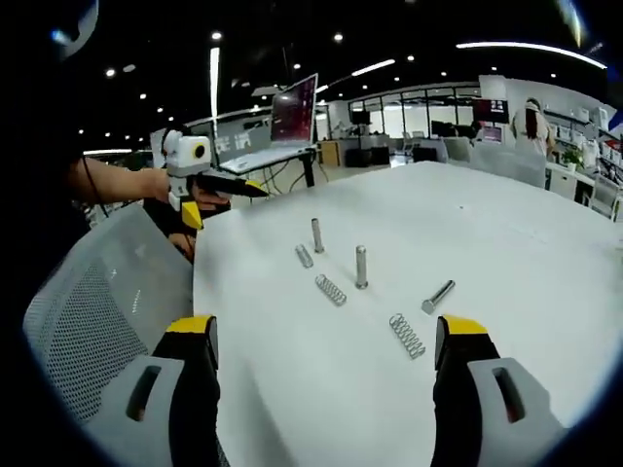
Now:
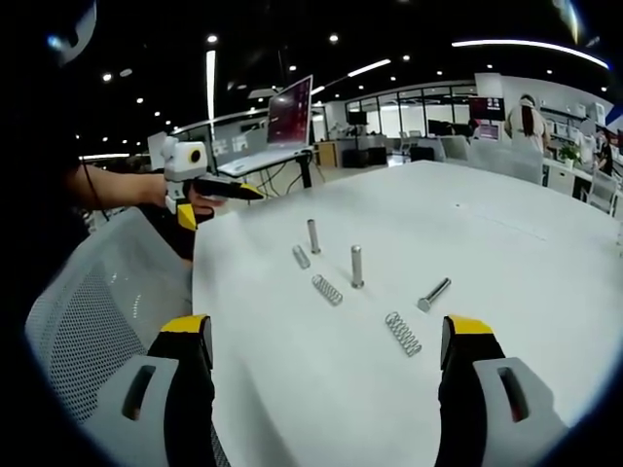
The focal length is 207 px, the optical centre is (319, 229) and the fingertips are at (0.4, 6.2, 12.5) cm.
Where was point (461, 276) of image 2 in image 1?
[465, 278]
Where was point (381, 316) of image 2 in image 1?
[385, 318]
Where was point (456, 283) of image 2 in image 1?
[459, 285]
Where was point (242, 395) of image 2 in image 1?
[244, 395]
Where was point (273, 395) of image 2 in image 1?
[276, 397]
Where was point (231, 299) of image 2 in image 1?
[234, 297]
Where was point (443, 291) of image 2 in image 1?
[447, 293]
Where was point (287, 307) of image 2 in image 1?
[290, 308]
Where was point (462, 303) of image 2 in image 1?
[466, 305]
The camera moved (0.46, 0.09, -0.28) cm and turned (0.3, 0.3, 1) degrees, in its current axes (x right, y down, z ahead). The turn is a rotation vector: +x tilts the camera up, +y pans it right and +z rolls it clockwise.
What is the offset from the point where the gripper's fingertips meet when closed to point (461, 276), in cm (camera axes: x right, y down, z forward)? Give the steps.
In image 1: (465, 278)
Lens distortion: too large to triangulate
Estimated depth ≈ 23.2 cm
Right of the camera ≈ 19.6 cm
Down from the camera ≈ 6.6 cm
From the fingertips = (right, down, depth) - fingertips = (19.6, 6.6, 23.2) - (0.4, 6.2, 12.5) = (19.2, 0.4, 10.7) cm
Is that point where the fingertips would close? no
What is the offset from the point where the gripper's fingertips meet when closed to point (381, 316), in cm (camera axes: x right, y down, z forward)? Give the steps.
In image 1: (385, 318)
Lens distortion: small
With the camera's turn undone = (385, 318) rotated by (-0.3, -0.3, -1) degrees = (386, 318)
Shift in x = 386 - 381 = 5 px, too small to triangulate
Estimated depth ≈ 20.9 cm
Right of the camera ≈ 6.8 cm
Down from the camera ≈ 9.8 cm
From the fingertips = (right, down, depth) - fingertips = (6.8, 9.8, 20.9) - (0.4, 6.2, 12.5) = (6.4, 3.6, 8.4) cm
Is that point where the fingertips would close? no
